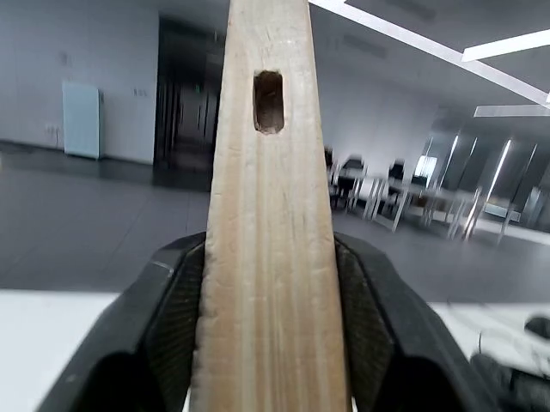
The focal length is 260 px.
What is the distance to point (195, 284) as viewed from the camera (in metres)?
0.072

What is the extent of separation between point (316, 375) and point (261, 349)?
0.61 inches

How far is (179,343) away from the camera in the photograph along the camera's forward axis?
0.063 m

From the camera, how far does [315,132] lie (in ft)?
0.291

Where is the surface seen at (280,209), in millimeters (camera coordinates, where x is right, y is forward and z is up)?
(2, 81, 4)

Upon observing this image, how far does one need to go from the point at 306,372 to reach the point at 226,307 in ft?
0.088

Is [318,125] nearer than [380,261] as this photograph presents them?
No

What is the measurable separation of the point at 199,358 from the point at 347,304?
1.66 inches

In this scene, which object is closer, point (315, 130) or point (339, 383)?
point (339, 383)

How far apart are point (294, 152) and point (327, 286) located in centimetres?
4.4

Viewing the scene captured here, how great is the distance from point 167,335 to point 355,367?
0.153 ft

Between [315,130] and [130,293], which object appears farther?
[315,130]

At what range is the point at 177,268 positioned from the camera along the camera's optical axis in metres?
0.065

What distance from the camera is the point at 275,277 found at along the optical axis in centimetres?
7.5

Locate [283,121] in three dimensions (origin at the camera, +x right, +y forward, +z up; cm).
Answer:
(0.3, 9.1, 3.5)

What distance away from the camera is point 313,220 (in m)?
0.080

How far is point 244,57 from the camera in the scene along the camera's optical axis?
9.6 centimetres

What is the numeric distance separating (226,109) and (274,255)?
0.175 feet

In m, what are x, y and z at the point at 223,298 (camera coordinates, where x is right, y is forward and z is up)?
(-0.014, 0.073, -0.022)

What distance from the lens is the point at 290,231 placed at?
0.079 metres

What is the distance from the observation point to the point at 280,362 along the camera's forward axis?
2.69 inches
